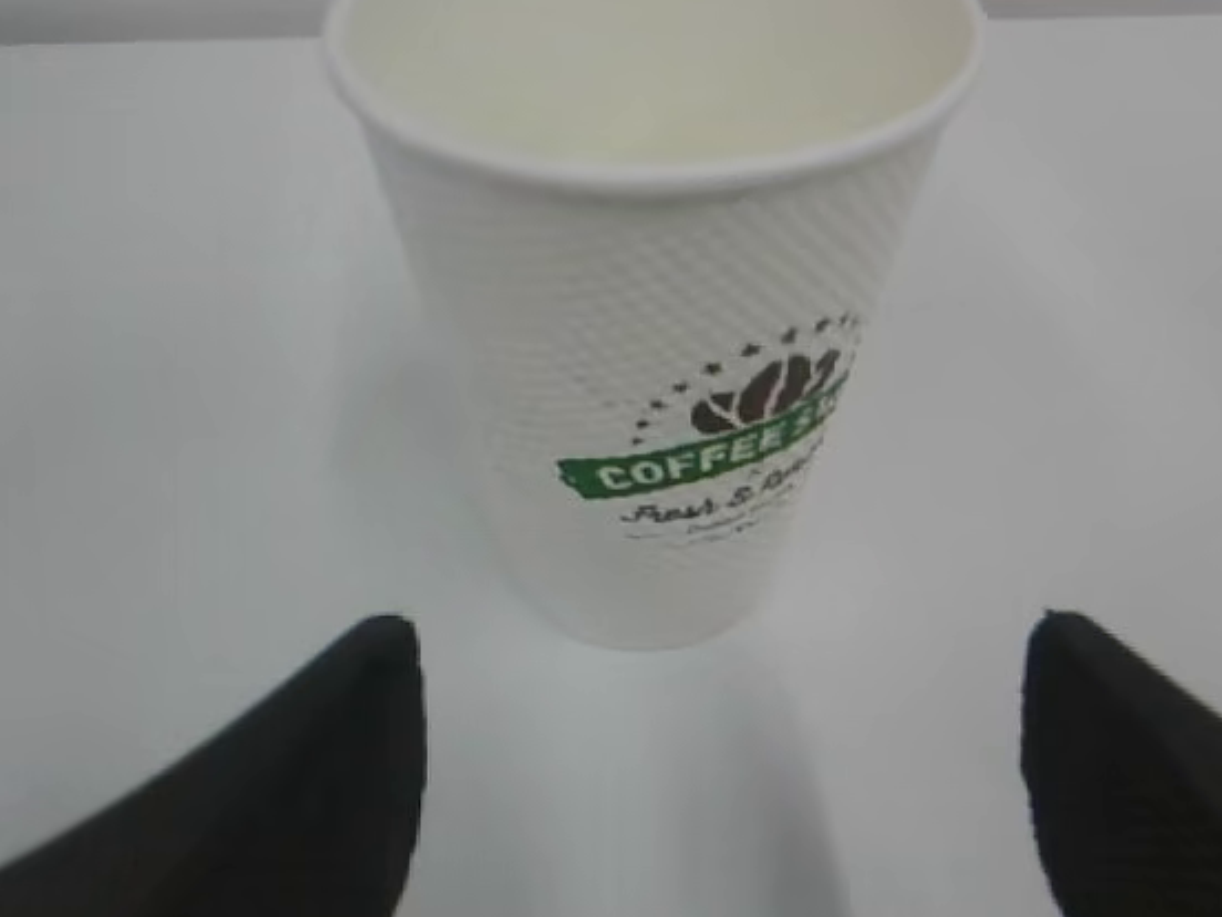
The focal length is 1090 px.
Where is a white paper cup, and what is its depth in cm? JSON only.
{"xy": [651, 134], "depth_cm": 20.8}
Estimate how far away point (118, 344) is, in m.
0.271
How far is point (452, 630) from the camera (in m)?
0.218
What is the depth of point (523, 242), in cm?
13.2
